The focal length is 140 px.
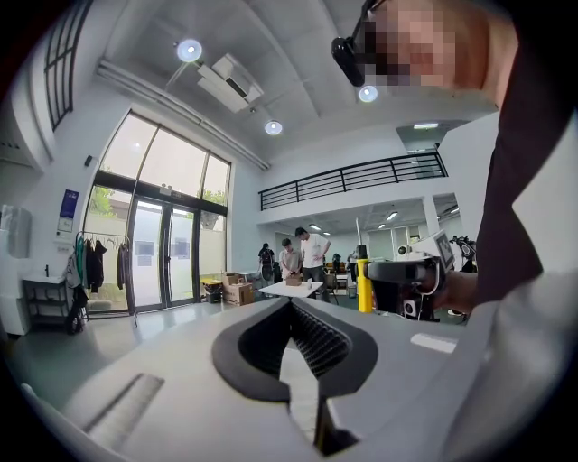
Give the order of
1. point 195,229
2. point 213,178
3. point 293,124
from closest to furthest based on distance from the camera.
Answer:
point 195,229 < point 213,178 < point 293,124

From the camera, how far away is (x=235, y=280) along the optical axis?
3.311 m

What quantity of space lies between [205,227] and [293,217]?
8.583 ft

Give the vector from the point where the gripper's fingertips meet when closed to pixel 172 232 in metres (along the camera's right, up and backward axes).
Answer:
(-2.709, 0.025, -2.508)

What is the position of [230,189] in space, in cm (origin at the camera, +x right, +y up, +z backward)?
(-189.2, 137.0, -413.0)

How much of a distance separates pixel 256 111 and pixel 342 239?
680.1 centimetres

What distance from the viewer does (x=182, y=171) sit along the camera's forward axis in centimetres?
289.9

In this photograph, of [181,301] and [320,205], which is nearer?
[181,301]

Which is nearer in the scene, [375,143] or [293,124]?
[375,143]

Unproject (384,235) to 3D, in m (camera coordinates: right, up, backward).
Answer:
(4.959, -0.253, -6.282)

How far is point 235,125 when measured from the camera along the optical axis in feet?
13.189

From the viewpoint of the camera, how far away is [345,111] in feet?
12.738

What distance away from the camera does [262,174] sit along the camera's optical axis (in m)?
5.389

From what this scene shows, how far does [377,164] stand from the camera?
11.123ft

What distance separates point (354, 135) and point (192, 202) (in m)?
5.362

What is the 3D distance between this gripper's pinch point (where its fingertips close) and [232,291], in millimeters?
3546

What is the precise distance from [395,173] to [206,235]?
5.540 metres

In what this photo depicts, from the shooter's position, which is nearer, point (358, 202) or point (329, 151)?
point (358, 202)

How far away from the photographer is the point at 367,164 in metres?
3.500

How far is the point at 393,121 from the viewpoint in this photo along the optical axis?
126.35 inches

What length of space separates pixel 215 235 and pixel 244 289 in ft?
5.721

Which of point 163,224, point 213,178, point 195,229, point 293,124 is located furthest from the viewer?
point 293,124

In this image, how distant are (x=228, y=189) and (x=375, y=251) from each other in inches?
286.75

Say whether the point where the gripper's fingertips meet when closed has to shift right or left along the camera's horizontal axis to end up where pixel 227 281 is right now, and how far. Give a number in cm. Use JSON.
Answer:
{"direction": "left", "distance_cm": 157.6}

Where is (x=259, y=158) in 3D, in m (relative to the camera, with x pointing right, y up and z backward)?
(-1.094, 2.715, -4.668)

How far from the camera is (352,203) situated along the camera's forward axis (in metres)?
3.499

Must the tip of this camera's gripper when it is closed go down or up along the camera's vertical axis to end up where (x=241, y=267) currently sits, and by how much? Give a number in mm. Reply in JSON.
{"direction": "down", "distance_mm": 1067}
